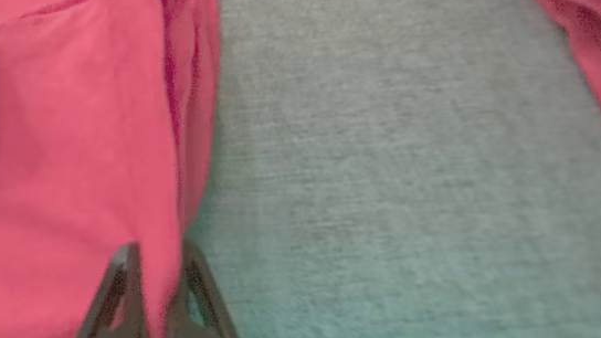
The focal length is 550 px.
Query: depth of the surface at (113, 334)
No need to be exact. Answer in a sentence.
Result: In camera coordinates, the surface at (113, 334) has a depth of 72 mm.
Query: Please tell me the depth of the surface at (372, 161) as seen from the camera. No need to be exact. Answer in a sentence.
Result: Looking through the camera, the surface at (372, 161) is about 122 mm away.
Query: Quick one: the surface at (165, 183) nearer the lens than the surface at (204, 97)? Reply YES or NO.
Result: YES
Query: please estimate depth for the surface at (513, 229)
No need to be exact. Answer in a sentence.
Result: Along the camera's viewing axis, the surface at (513, 229) is 116 mm out.
